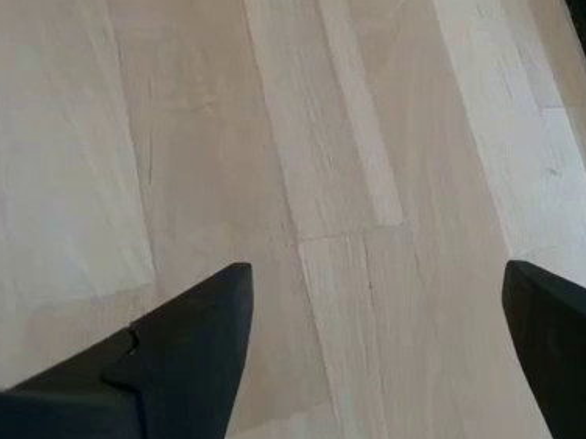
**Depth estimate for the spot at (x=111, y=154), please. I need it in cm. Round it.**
From the viewpoint of this photo, the spot at (x=111, y=154) is 16 cm away.

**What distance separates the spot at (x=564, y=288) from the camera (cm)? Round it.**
The spot at (x=564, y=288) has a depth from the camera of 9 cm.

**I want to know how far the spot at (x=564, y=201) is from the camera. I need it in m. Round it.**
The spot at (x=564, y=201) has a depth from the camera of 0.23 m.

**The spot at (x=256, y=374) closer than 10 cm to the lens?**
No

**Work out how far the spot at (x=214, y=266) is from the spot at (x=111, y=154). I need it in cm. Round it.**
Measured point to point, the spot at (x=214, y=266) and the spot at (x=111, y=154) are 5 cm apart.

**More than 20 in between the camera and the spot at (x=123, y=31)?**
No

